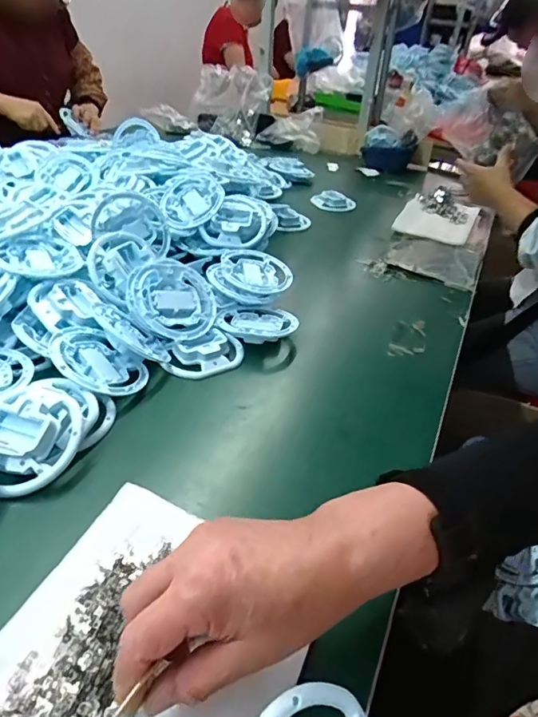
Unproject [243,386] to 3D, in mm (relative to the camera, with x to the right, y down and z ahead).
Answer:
(-31, 33, 573)

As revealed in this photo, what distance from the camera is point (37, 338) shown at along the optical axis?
0.555 meters

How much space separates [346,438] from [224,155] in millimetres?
737

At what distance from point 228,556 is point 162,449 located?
0.754 ft

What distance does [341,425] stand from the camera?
0.521 metres

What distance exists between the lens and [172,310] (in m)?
0.611

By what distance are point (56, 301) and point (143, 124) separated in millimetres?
554

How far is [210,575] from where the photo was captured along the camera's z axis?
0.245 m

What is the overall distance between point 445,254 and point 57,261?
660mm

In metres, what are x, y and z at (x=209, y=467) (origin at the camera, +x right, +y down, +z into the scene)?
(-0.056, 0.103, 0.461)

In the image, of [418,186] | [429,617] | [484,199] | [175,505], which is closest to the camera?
[429,617]

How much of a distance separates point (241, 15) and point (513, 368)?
230.0 cm

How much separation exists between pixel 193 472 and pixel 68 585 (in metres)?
0.142

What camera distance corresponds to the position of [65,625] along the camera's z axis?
1.053 feet

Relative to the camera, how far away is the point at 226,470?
1.516 feet

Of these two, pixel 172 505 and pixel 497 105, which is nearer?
pixel 172 505

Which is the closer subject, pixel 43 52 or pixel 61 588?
pixel 61 588

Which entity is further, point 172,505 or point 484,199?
point 484,199

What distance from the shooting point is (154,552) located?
37.0 cm

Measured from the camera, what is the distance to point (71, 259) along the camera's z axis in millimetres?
631

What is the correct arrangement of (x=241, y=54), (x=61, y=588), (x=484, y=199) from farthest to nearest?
(x=241, y=54) → (x=484, y=199) → (x=61, y=588)

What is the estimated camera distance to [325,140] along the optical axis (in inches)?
58.19

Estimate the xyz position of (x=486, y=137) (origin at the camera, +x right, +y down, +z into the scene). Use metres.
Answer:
(0.413, -0.420, 0.925)
